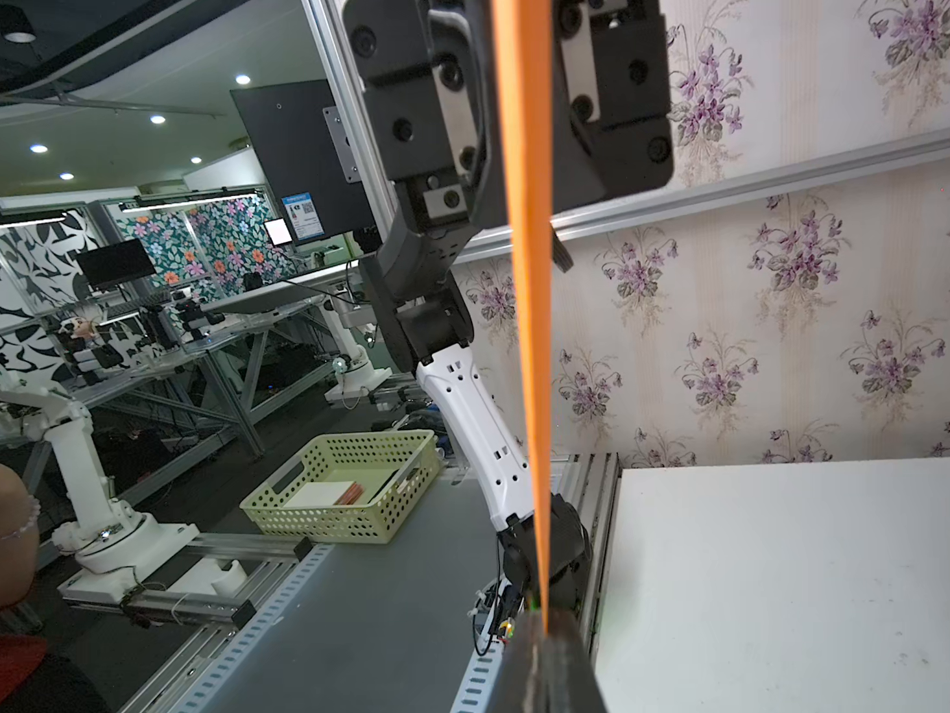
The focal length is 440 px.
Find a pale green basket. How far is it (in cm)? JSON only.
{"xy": [383, 460], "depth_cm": 90.3}
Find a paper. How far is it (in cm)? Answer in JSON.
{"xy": [305, 222], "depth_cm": 76.6}
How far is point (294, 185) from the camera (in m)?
0.743
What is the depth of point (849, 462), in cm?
64.2
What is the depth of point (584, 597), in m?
0.541
